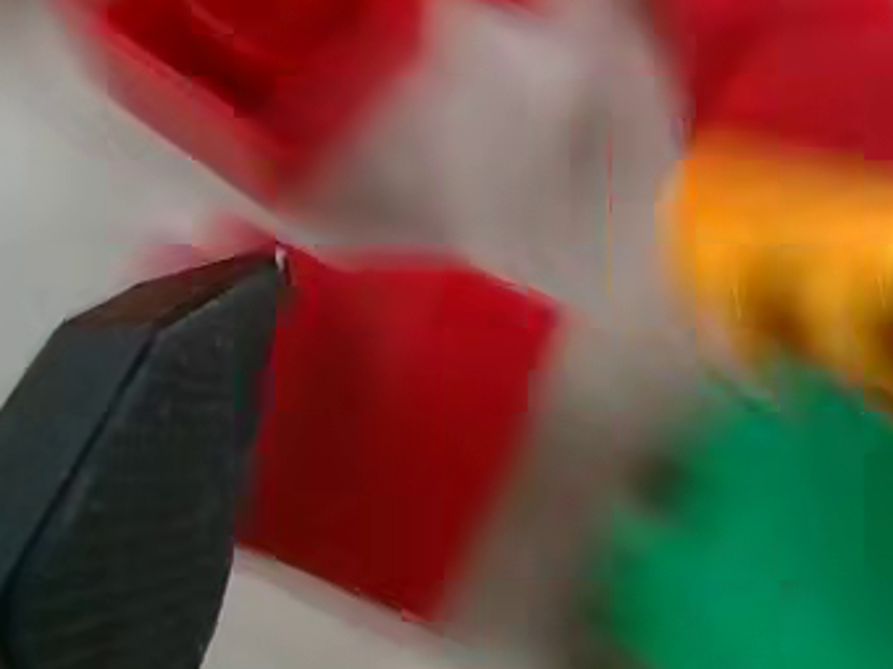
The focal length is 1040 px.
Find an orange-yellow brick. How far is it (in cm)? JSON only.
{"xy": [833, 268], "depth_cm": 10.1}
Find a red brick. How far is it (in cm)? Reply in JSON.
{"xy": [390, 423], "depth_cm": 10.2}
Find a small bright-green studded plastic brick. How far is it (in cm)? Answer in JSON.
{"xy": [862, 612], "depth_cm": 9.5}
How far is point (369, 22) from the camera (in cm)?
12.7
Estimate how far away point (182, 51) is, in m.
0.12
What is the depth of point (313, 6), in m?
0.13
